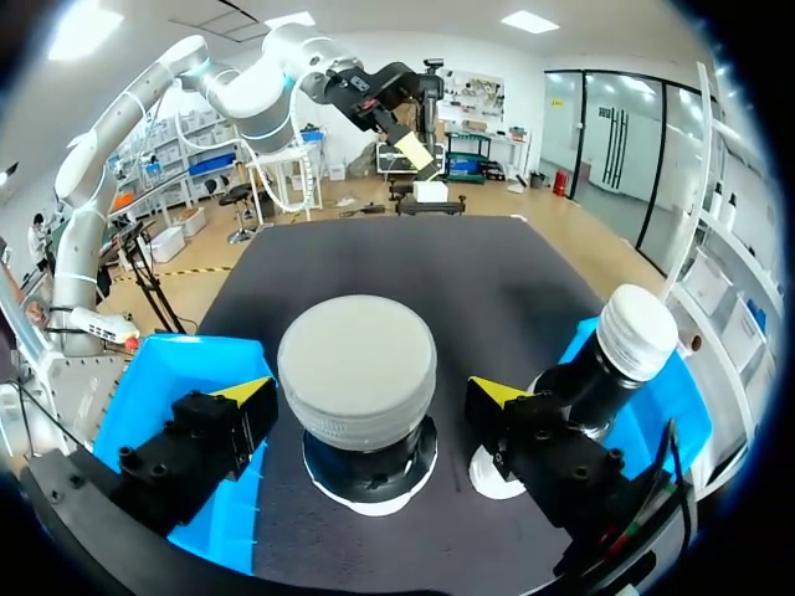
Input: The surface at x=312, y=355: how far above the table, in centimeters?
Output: 18.4 cm
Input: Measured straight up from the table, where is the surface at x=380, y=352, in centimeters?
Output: 18.3 cm
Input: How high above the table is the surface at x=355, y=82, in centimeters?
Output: 29.6 cm
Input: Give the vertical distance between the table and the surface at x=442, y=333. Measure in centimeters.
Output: 0.0 cm
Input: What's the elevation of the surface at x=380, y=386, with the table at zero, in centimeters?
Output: 18.3 cm
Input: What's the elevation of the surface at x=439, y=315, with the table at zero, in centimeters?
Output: 0.0 cm
